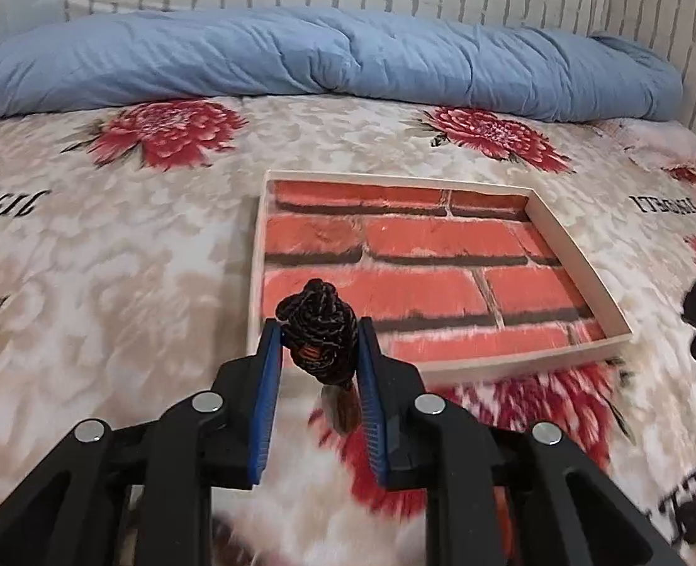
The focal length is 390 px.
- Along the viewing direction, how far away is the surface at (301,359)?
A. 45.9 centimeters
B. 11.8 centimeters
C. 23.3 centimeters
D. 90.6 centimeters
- B
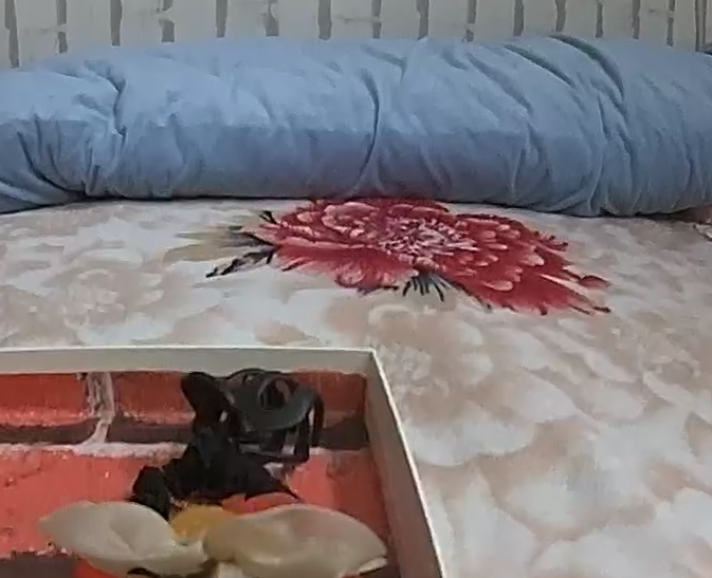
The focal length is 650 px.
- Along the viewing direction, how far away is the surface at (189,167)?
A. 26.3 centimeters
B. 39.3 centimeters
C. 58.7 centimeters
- C
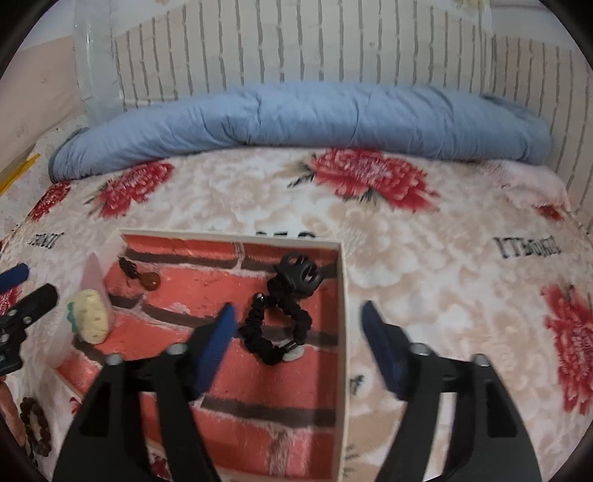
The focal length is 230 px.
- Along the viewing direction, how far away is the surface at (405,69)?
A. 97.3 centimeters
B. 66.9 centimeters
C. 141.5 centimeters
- B
